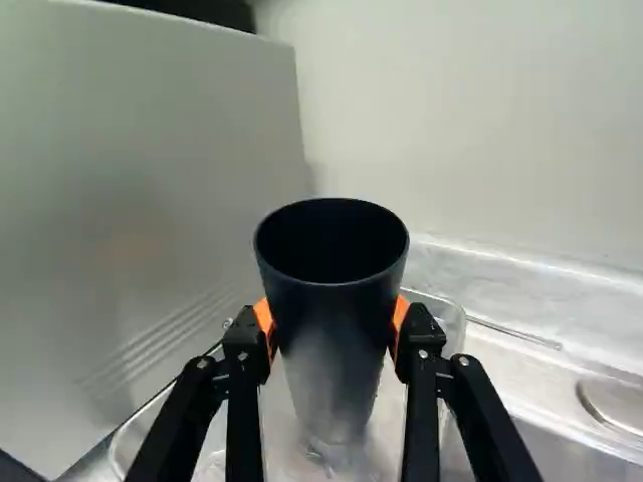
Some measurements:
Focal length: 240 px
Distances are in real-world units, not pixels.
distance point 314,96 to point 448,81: 182 mm
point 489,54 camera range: 240 mm
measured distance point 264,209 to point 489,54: 288 mm
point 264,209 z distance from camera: 284 mm
